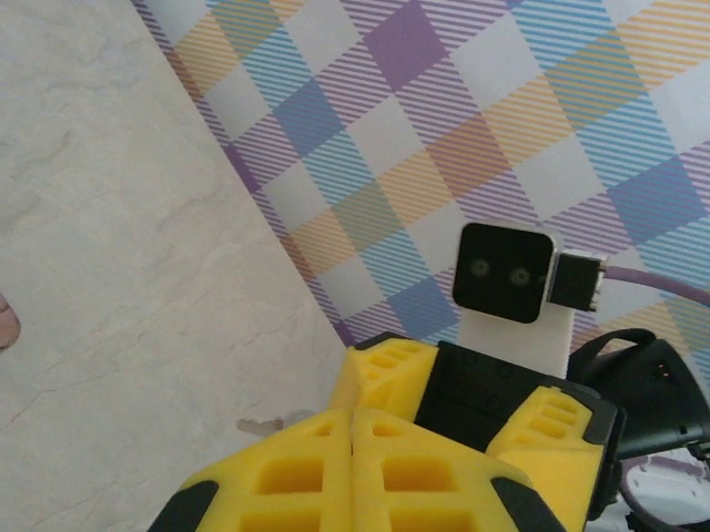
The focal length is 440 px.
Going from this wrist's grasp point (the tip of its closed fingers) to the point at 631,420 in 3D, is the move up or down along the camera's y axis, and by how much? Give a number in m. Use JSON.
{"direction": "down", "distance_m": 0.044}

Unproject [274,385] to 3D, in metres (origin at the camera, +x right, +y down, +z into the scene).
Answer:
(-0.089, 0.141, 0.523)

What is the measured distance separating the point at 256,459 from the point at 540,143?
61.6 cm

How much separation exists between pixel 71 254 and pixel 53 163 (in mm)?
96

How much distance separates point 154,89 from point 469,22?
0.43 m

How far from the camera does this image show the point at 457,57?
1.915 ft

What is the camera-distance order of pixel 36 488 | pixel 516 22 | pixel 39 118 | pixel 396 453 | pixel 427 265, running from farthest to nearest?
pixel 427 265
pixel 516 22
pixel 39 118
pixel 36 488
pixel 396 453

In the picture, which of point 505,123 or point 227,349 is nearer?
point 227,349

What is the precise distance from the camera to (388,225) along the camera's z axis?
0.69 metres

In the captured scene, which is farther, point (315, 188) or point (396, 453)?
point (315, 188)

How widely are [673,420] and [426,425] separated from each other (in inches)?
5.08

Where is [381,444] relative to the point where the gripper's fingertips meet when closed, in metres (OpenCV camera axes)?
(0.005, -0.005, -0.020)

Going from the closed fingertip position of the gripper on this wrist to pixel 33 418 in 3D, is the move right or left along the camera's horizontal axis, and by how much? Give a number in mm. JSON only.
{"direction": "left", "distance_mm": 222}

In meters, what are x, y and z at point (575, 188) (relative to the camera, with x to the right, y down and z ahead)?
(0.308, -0.107, 0.589)

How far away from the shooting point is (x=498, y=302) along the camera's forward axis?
0.20 m

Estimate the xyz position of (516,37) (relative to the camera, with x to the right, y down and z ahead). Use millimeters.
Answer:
(216, -297, 556)

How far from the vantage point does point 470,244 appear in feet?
0.66

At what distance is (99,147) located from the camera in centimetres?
45.9

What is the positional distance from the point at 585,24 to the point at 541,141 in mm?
142

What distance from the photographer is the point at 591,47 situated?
534 millimetres

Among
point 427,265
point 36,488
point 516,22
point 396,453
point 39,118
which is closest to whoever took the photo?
point 396,453

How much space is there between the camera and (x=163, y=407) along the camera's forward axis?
0.39 m

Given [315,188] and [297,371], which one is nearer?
[297,371]

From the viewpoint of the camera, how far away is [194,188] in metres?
0.56

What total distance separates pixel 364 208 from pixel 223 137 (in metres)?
0.27

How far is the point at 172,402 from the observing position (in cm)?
39.9

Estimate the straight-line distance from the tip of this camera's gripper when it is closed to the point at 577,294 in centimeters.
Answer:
13.2
